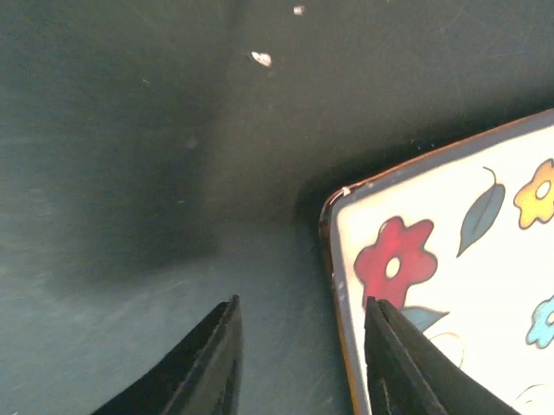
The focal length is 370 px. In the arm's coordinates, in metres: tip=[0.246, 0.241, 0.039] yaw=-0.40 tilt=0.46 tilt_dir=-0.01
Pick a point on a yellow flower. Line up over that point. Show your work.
Yellow flower: pixel (535, 199)
Going straight down, the gripper lands at: (263, 266)
Offset right in the picture ≈ 0.120 m
Offset up in the picture ≈ 0.013 m
Picture right, in the arm's axes = (cos(yaw), sin(yaw)) = (cos(-0.40), sin(-0.40)) = (0.921, -0.389)
Picture up, in the arm's axes = (-sin(yaw), cos(yaw)) = (0.389, 0.921)
Move = offset right * picture right + offset up * picture up = 0.120 * (0.921, -0.389) + 0.013 * (0.389, 0.921) = (0.116, -0.035) m
Goal = tip + move = (0.246, 0.241) + (0.116, -0.035) = (0.362, 0.206) m
Length of the move = sqrt(0.116^2 + (-0.035)^2) = 0.121 m
Lined up before the move (within 0.02 m)? 0.121 >= 0.02, so no
